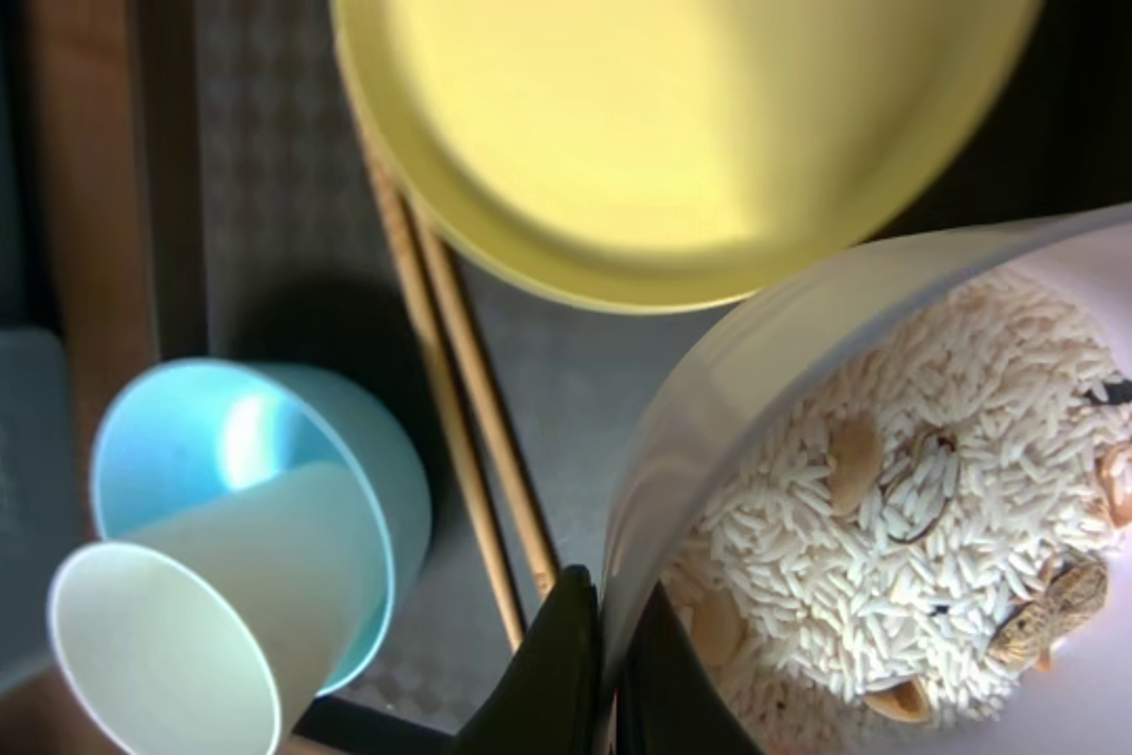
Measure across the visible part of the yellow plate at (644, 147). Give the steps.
Physical size ≈ 15.5 cm
Edges: (384, 156), (950, 156)
Size in the image = 950 − 384 = 566 px
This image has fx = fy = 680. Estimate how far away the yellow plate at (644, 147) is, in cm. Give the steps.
Distance from the camera = focal length × physical size ÷ size in the image = 680 × 15.5 ÷ 566 = 18.6 cm
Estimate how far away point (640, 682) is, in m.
0.068
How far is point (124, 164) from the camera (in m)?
0.260
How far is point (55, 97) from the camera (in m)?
0.262
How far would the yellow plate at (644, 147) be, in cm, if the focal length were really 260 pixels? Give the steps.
Distance from the camera = focal length × physical size ÷ size in the image = 260 × 15.5 ÷ 566 = 7.1 cm
